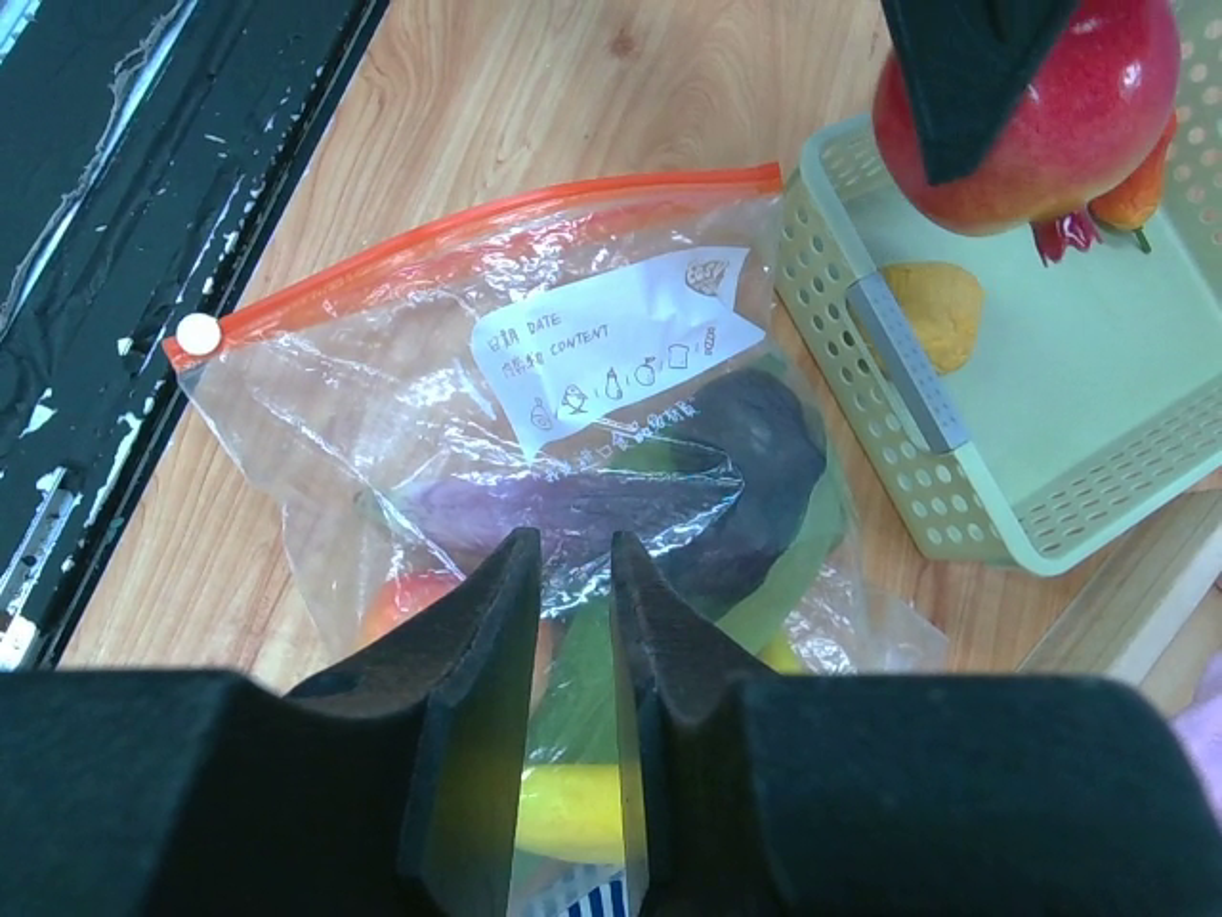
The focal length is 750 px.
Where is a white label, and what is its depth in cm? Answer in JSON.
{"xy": [587, 348], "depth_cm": 27.3}
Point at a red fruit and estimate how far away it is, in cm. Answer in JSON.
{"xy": [1096, 106], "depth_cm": 18.4}
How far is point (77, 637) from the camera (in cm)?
29.1
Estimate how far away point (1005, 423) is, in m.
0.404
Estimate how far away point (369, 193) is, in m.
0.351
